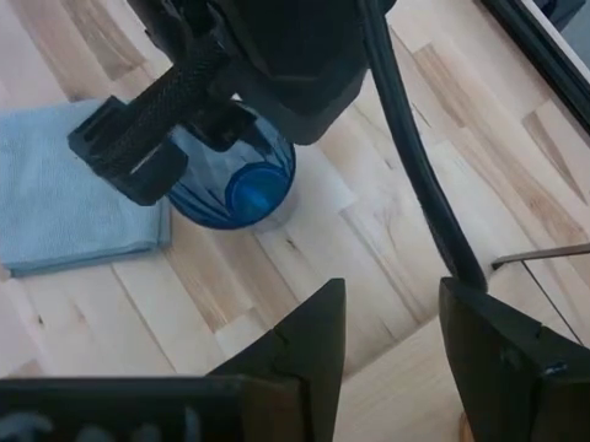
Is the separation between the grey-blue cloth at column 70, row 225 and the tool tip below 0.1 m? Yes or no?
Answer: no
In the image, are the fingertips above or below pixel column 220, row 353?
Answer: above
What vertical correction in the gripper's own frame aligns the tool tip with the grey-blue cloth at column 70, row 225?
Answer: 0.070 m down
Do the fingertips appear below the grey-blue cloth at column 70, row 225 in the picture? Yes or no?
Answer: yes
